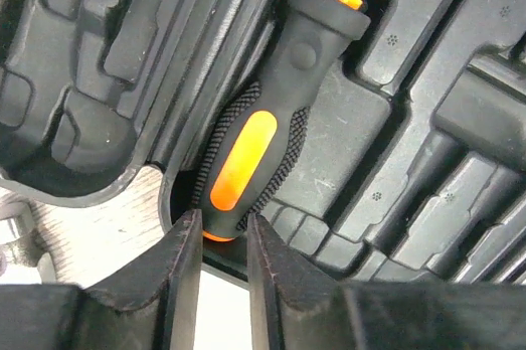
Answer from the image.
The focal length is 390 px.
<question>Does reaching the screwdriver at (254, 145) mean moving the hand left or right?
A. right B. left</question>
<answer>A.</answer>
